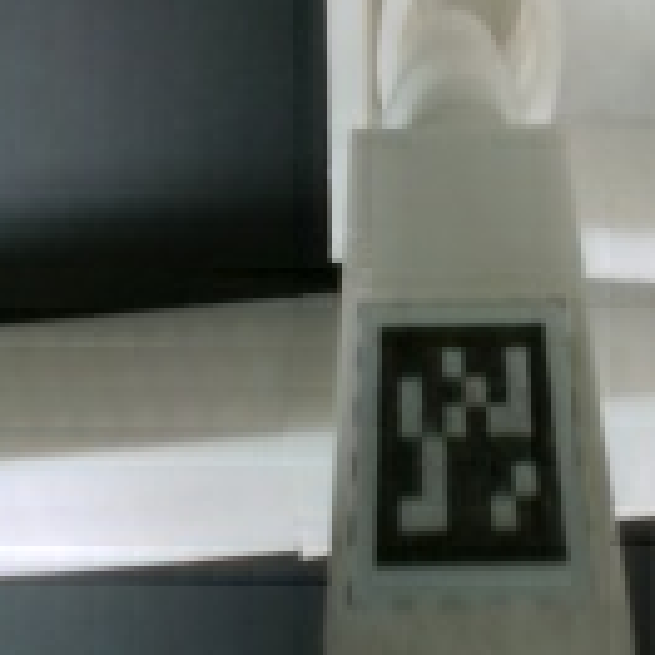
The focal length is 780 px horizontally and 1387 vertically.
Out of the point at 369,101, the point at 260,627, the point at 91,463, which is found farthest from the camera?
the point at 260,627

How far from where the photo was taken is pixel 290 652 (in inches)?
9.56

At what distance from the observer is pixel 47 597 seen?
0.244 metres

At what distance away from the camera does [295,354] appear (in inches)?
7.34

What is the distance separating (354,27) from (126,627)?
14.7 cm

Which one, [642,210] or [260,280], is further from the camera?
[260,280]

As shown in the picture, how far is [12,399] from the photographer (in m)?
0.194

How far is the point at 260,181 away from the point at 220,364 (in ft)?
0.086

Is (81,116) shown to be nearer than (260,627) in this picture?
Yes

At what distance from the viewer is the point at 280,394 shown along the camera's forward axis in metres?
0.181

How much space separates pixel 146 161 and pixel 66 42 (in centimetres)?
2.2

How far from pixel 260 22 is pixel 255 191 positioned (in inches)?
0.95

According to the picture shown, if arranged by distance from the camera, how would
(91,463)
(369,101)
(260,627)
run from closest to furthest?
(369,101)
(91,463)
(260,627)

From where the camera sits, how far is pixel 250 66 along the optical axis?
178 millimetres

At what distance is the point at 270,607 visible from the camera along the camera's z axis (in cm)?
23.7

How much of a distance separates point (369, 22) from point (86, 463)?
88 millimetres

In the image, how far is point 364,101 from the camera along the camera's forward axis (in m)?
0.146

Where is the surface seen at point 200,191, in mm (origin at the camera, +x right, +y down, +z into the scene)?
(-30, -18, 190)

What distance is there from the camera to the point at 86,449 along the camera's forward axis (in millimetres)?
183

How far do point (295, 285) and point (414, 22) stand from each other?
6.4cm

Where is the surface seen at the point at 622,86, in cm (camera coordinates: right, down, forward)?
(6.5, -3.0, 16.6)

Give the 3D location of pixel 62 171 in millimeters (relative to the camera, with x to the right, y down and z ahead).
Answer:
(-61, -21, 193)
